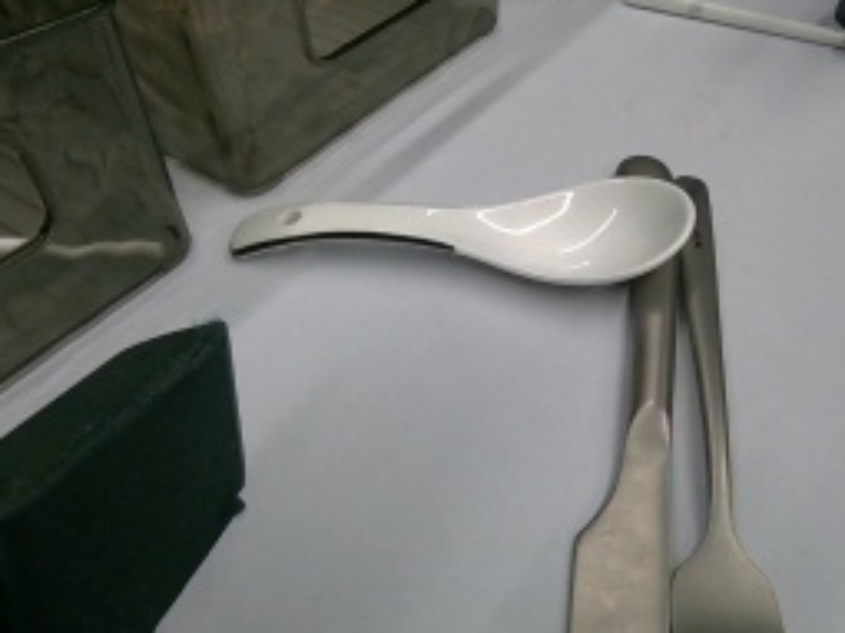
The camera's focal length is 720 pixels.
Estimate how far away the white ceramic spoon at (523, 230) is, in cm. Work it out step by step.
Real size ≈ 13.4 cm
Edge pixels: (236, 230), (690, 230)
Size in the image = 690 - 236 = 454 px
Distance from the camera = focal length × real size / size in the image = 720 × 13.4 / 454 = 21.3 cm
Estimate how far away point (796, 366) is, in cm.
19.6
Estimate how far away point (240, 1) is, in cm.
19.2
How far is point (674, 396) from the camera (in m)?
0.186
